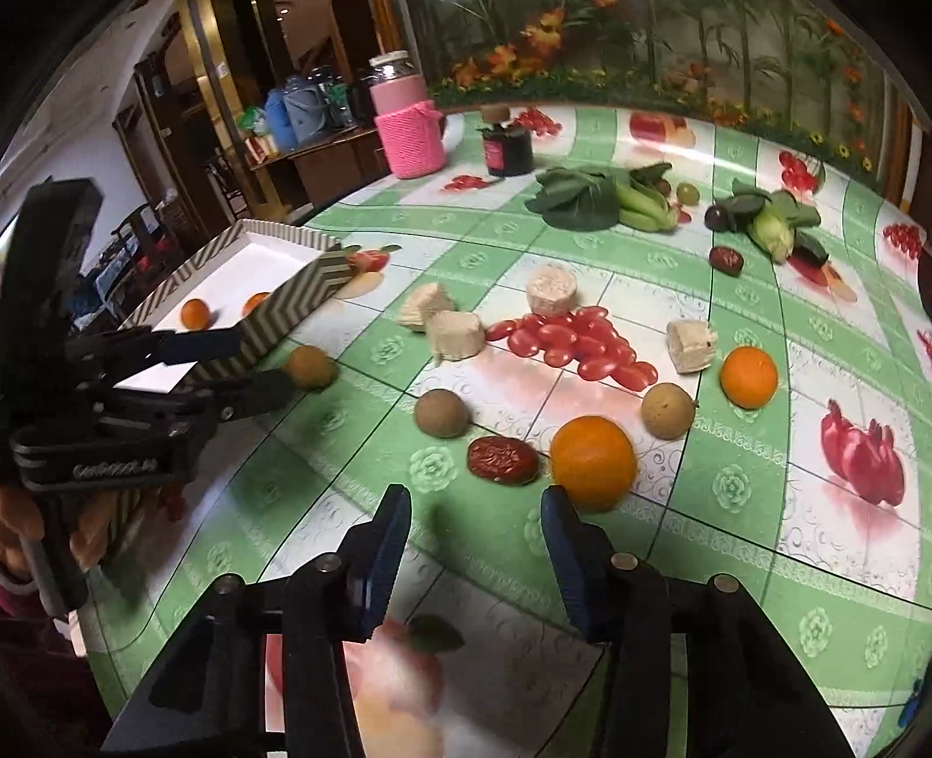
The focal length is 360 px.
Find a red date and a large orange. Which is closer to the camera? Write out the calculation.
Red date: at (502, 459), depth ≈ 13.5 cm
Large orange: at (593, 462), depth ≈ 11.4 cm
Depths: 11.4 < 13.5
Closer: large orange
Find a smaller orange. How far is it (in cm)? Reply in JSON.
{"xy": [749, 376], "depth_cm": 13.0}
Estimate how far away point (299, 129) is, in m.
1.075
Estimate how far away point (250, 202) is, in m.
1.722
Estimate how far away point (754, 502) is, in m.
0.116
